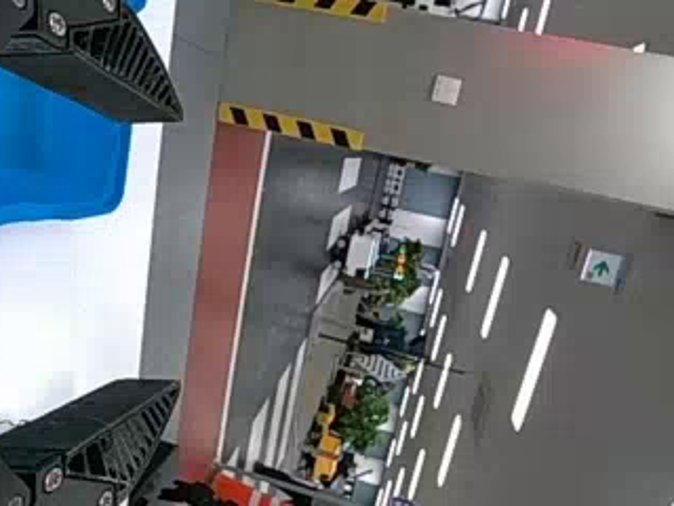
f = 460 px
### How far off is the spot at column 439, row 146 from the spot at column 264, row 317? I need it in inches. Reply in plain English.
Between the spot at column 264, row 317 and the spot at column 439, row 146, the distance is 109.9 in.

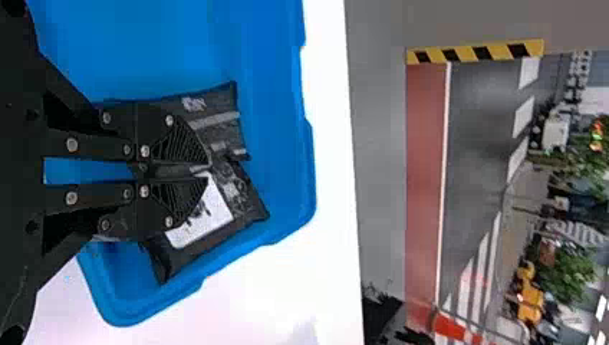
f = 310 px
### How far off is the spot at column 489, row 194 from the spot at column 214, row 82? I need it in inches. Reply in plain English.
Between the spot at column 214, row 82 and the spot at column 489, row 194, the distance is 228.0 in.

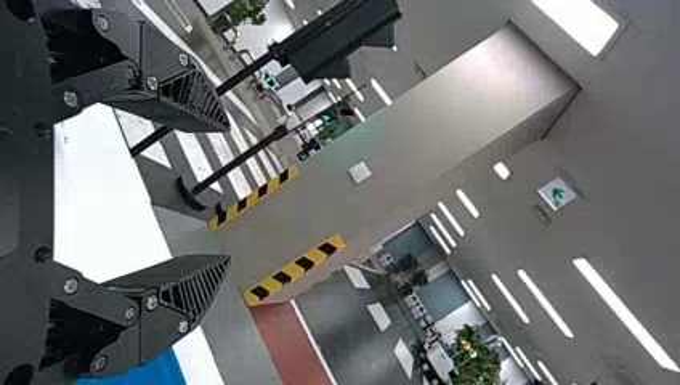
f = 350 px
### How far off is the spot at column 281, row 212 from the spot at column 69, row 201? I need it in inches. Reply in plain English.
Between the spot at column 69, row 201 and the spot at column 281, row 212, the distance is 82.0 in.

